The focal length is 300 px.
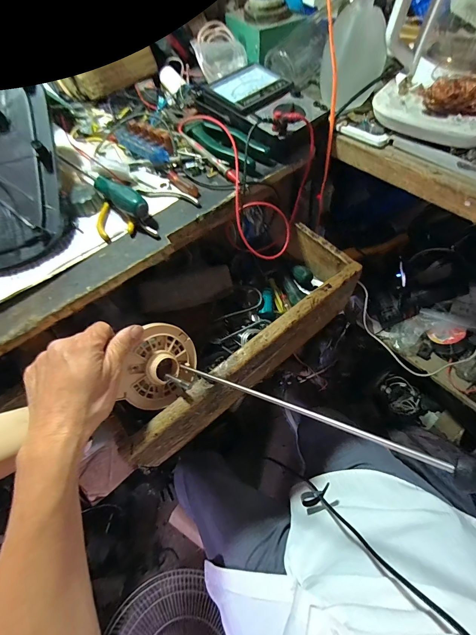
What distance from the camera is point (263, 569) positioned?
42.6cm

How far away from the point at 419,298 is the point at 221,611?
2.281ft

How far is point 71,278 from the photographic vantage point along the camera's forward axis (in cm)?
35.5

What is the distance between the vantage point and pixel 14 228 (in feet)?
1.218

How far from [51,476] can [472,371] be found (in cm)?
72.9

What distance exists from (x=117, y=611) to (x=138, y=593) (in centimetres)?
6.0

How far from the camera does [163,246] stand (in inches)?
14.65

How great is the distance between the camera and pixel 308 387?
1.020 m

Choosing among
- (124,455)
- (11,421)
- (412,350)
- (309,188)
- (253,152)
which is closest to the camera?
(11,421)

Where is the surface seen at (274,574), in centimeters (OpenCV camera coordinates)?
(5.1, 35.3, 41.6)

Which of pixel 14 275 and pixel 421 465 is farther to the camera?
pixel 421 465

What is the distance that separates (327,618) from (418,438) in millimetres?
375

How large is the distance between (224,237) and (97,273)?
264 mm

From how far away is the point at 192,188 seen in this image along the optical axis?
0.410 metres

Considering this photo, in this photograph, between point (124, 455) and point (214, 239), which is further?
point (214, 239)

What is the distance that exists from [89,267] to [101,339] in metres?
0.102

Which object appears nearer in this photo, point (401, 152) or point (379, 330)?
point (401, 152)

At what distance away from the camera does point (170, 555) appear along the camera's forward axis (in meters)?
0.884

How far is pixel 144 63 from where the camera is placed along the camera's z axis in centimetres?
53.6

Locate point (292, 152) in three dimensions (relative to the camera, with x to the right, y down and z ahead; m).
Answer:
(0.079, -0.237, 0.435)

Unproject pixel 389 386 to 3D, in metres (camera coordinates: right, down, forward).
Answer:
(0.419, 0.189, 0.835)

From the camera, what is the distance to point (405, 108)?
0.400 meters

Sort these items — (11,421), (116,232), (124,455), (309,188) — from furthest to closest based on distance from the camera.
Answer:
(309,188) → (116,232) → (124,455) → (11,421)
